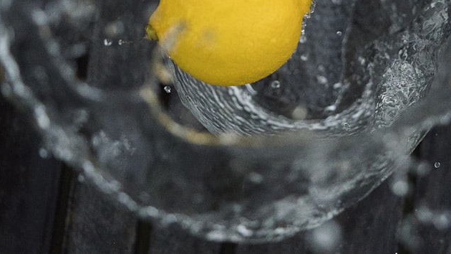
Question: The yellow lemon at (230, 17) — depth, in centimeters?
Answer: About 50.2 cm

